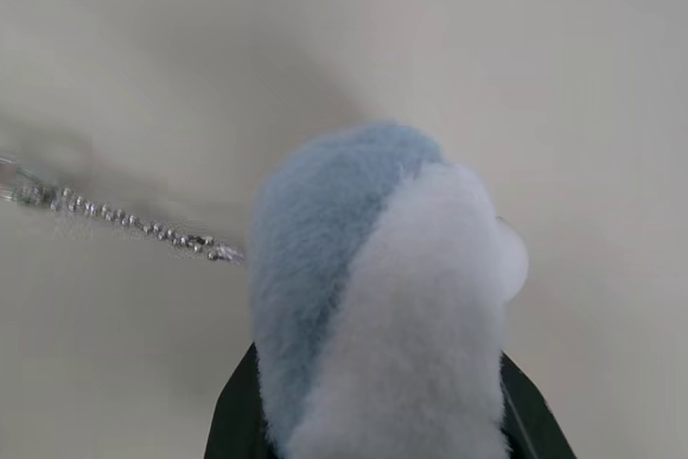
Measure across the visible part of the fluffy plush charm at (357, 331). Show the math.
Real span ≈ 3.6 cm
Edges: (253, 333), (503, 330)
Span in pixels = √((503 - 253)² + (333 - 330)²) = 250 px
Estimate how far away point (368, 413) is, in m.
0.06
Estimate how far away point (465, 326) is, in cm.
6.2
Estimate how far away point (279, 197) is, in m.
0.07
